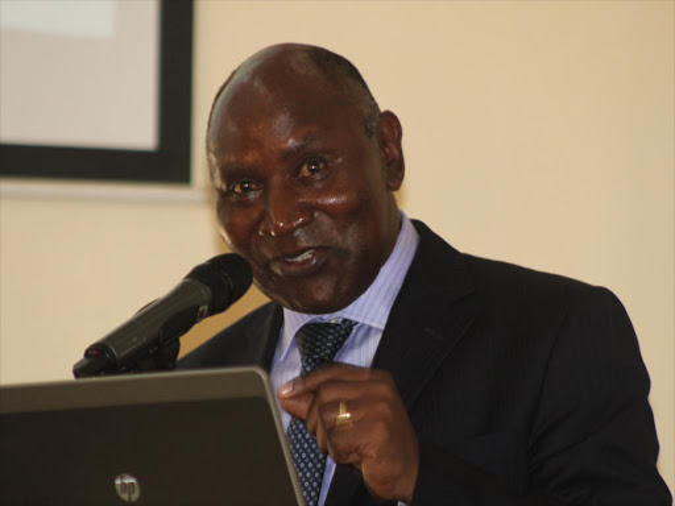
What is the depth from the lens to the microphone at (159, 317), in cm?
310.5
